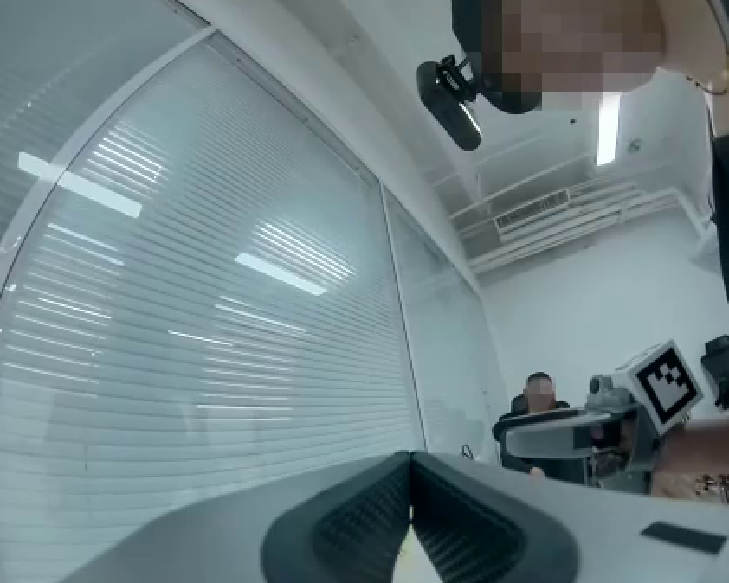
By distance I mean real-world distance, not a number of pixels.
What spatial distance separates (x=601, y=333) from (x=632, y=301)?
554 mm

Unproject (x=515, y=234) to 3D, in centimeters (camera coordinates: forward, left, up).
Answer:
(268.2, -169.8, 69.4)

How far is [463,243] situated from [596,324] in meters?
1.949

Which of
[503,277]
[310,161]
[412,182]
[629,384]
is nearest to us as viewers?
[629,384]

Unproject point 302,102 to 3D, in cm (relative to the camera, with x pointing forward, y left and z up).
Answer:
(103.3, 28.9, 82.3)

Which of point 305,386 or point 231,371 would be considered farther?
point 305,386

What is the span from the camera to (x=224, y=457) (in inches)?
14.65

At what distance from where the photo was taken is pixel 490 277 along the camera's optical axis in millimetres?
3260

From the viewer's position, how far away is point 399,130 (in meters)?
2.323

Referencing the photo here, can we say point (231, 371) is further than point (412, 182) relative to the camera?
No

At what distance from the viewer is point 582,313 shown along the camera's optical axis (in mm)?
2385

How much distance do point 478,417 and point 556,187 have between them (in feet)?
9.732

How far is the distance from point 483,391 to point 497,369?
96.9cm

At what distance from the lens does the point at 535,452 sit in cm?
16.0

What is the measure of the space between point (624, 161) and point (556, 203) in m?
1.135

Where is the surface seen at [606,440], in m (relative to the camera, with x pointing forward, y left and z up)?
(0.135, -0.191, -0.117)

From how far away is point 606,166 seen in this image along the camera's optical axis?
2.230 metres

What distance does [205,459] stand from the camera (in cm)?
34.7

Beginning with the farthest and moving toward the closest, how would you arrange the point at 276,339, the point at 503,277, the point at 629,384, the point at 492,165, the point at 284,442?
the point at 503,277 > the point at 492,165 > the point at 276,339 > the point at 284,442 > the point at 629,384

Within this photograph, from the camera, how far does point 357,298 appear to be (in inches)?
35.15

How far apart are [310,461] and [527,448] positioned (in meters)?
0.481

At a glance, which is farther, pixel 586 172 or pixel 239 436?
pixel 586 172

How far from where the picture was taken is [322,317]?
0.720m
